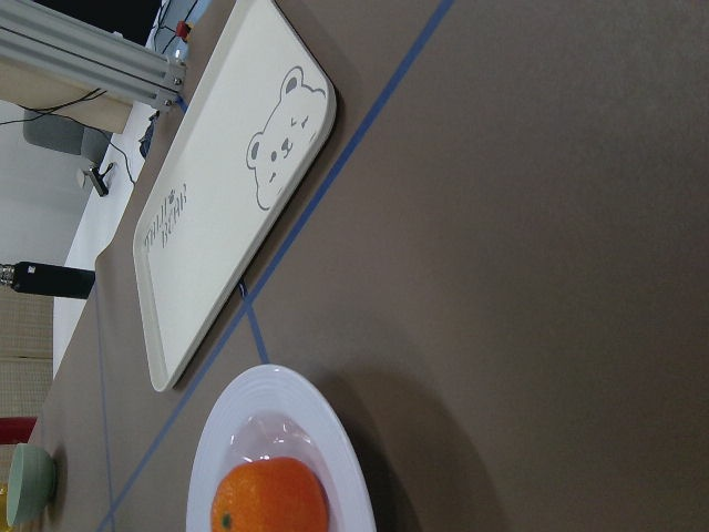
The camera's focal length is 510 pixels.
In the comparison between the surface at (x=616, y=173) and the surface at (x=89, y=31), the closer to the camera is the surface at (x=616, y=173).
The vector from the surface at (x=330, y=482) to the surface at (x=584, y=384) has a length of 168 millimetres.
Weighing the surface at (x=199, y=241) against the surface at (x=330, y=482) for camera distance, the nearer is the surface at (x=330, y=482).
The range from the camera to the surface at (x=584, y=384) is 213 millimetres.
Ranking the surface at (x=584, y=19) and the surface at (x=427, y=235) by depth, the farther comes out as the surface at (x=427, y=235).
